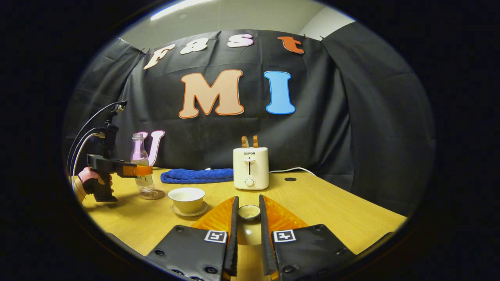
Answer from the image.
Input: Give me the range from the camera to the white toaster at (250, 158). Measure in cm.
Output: Around 42.1 cm.
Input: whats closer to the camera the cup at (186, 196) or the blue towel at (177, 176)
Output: It's the cup.
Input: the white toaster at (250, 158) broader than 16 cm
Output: No
